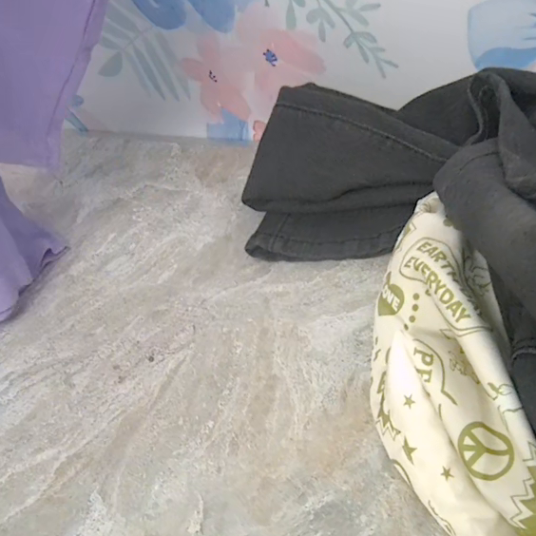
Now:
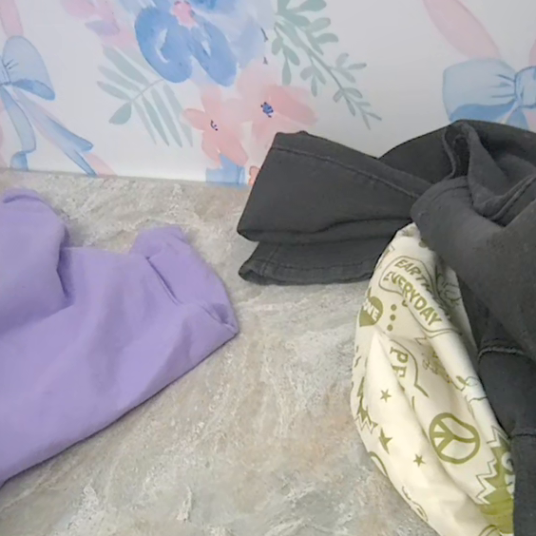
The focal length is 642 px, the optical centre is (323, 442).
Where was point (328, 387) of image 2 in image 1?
[345, 380]
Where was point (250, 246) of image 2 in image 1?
[256, 217]
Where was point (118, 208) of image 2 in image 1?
[114, 173]
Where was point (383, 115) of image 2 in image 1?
[400, 62]
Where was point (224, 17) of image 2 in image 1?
out of view
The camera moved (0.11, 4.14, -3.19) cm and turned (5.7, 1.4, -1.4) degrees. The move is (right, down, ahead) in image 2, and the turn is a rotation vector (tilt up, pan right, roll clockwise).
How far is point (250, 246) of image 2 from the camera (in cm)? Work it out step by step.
Same point in image 1: (256, 217)
Lens distortion: small, but non-square pixels can throw off triangulation
Depth ≈ 57.8 cm
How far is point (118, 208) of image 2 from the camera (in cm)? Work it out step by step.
Same point in image 1: (114, 173)
Lens distortion: small, but non-square pixels can throw off triangulation
Depth ≈ 66.6 cm
